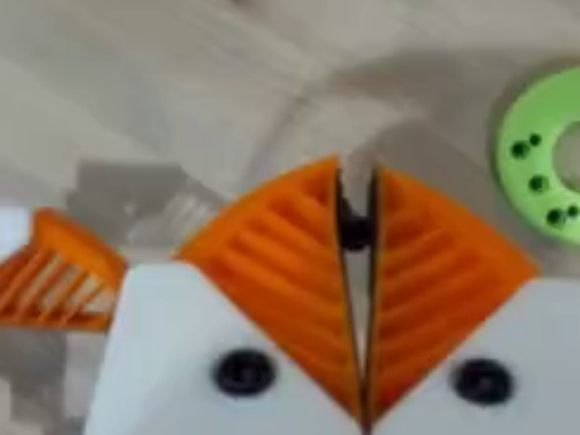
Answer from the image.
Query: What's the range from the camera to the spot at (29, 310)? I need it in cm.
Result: 30.5
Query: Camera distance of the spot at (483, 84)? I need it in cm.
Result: 44.5
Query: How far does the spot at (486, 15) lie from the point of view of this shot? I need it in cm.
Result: 44.0
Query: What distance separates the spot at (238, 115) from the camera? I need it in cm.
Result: 46.0
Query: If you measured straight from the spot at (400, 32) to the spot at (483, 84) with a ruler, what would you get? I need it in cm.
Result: 5.1
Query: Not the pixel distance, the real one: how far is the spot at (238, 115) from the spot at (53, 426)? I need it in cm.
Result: 19.8
